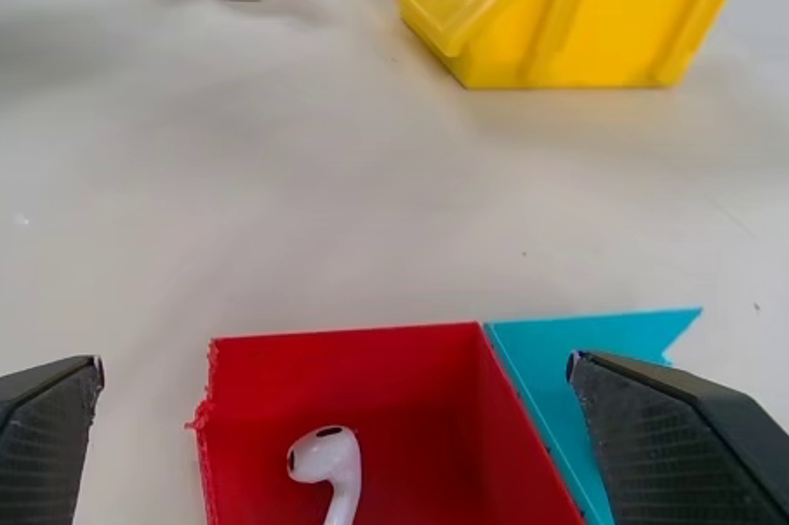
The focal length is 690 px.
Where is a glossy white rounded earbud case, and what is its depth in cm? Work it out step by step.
Location: (325, 456)
Edge pixels: (312, 433), (352, 520)
Size in the image = sqrt((352 - 312)**2 + (520 - 433)**2) = 96 px
Actual size ~ 2.6 cm
Depth = focal length * actual size / size in the image = 690 * 2.6 / 96 = 18.7 cm
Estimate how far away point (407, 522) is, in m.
0.188
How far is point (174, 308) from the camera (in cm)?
23.3
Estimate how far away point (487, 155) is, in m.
0.340
